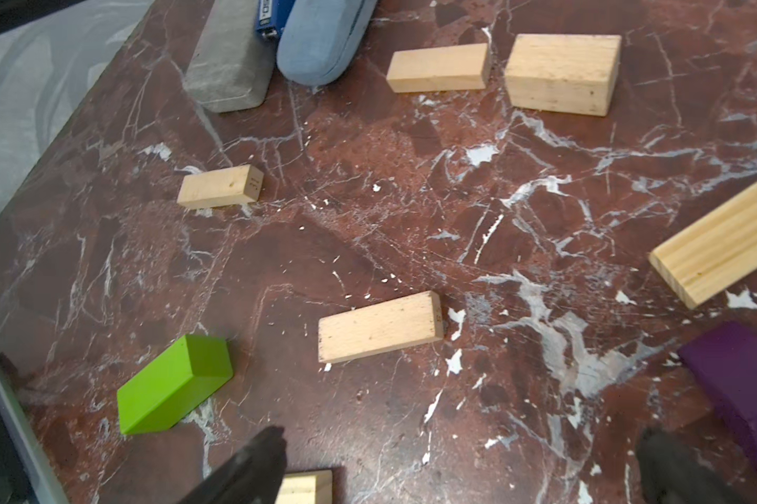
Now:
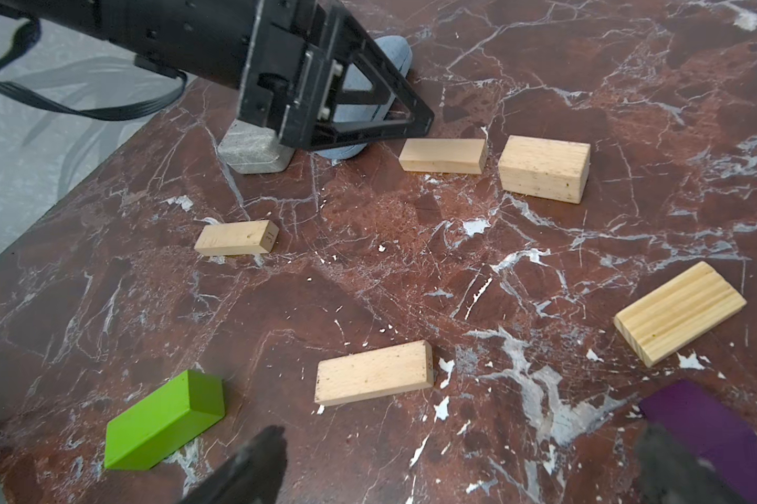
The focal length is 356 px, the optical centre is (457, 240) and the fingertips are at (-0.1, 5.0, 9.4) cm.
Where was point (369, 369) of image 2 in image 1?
[373, 325]
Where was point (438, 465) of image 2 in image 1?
[453, 421]
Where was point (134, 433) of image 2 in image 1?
[144, 401]
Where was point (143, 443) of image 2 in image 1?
[154, 409]
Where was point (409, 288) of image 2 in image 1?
[410, 232]
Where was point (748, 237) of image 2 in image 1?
out of view
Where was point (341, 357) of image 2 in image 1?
[342, 313]
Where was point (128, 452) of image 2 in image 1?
[142, 418]
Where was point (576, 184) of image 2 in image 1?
[603, 91]
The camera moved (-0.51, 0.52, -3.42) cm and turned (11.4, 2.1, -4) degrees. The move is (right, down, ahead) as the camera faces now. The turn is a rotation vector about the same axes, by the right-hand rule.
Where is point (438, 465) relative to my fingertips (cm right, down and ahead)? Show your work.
Same point in image 1: (453, 421)
Lens distortion: small
Corrected for the turn = (453, 421) rotated by (-11.4, -2.1, 4) degrees = (421, 521)
Disparity in y = 521 − 465 = 56 px
Pixels from centre = 521 − 240 = 281 px
Depth = (focal length × move down − pixels from centre × move ahead) / disparity = (356 × 0.52 − 281 × (-3.42)) / 56 = (185.12 − (-961.02)) / 56 = 1146.14 / 56 = 20.5 cm
Right of the camera ≈ -1.1 cm
Down from the camera ≈ 12.2 cm
From the fingertips = (right, down, depth) − fingertips = (-1.1, 12.2, 20.5) − (-0.1, 5.0, 9.4) = (-1.0, 7.2, 11.1) cm
Is that point where the fingertips would close? no
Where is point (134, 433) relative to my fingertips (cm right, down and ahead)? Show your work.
Same point in image 1: (144, 401)
Lens distortion: small
Corrected for the turn = (144, 401) rotated by (-11.4, -2.1, 4) degrees = (66, 477)
Disparity in x = 66 − 134 = -68 px
Pixels from centre = 66 − 457 = -391 px
Depth = (focal length × move right − pixels from centre × move ahead) / disparity = (356 × (-0.51) − (-391) × (-3.42)) / (-68) = (-181.56 − 1337.22) / (-68) = -1518.78 / (-68) = 22.3 cm
Right of the camera ≈ -20.3 cm
Down from the camera ≈ 11.3 cm
From the fingertips = (right, down, depth) − fingertips = (-20.3, 11.3, 22.3) − (-0.1, 5.0, 9.4) = (-20.2, 6.3, 12.9) cm
Is that point where the fingertips would close? no
